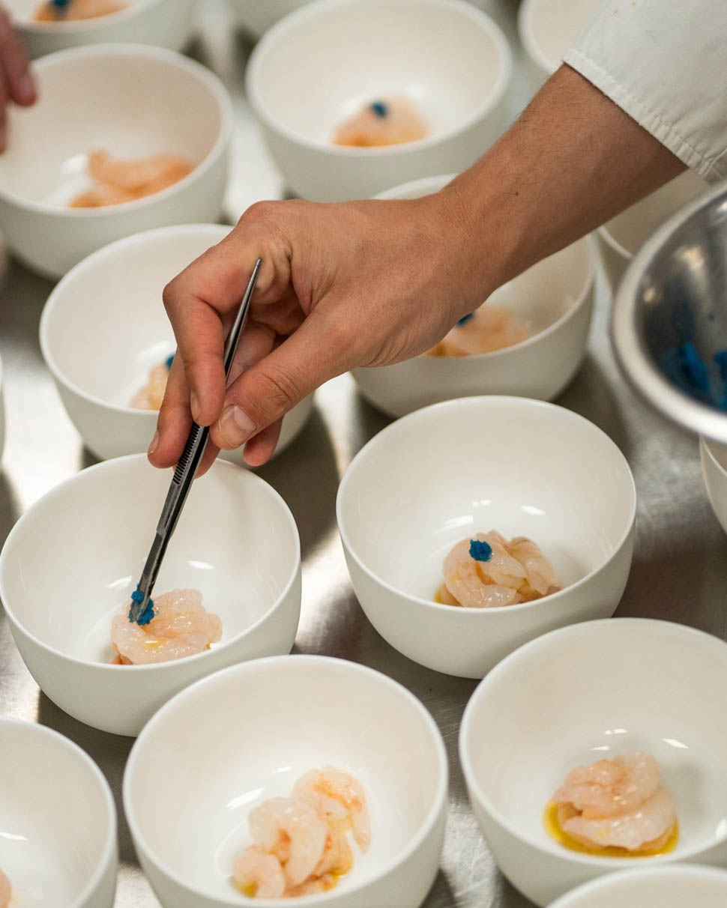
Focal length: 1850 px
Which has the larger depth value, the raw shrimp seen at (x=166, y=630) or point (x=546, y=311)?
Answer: point (x=546, y=311)
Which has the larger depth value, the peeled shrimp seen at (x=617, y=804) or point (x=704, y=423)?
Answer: peeled shrimp seen at (x=617, y=804)
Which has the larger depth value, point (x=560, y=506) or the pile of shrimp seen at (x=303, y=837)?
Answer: point (x=560, y=506)
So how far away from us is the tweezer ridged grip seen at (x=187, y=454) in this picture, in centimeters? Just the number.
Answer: 82.4
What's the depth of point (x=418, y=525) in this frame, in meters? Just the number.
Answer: 0.895
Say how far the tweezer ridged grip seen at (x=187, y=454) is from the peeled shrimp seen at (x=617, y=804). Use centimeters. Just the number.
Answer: 24.4
